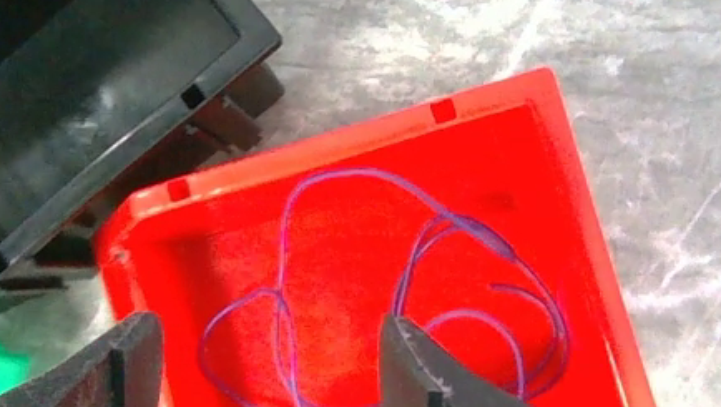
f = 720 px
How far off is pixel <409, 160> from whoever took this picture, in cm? I'd say 26.0 cm.
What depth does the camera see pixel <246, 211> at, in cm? That's 27.3 cm.
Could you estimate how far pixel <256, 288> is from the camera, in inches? Looks like 12.1 in.
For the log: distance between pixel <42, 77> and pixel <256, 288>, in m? I get 0.141 m.
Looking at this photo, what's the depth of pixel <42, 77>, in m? Its depth is about 0.324 m.
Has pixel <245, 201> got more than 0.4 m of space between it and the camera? no
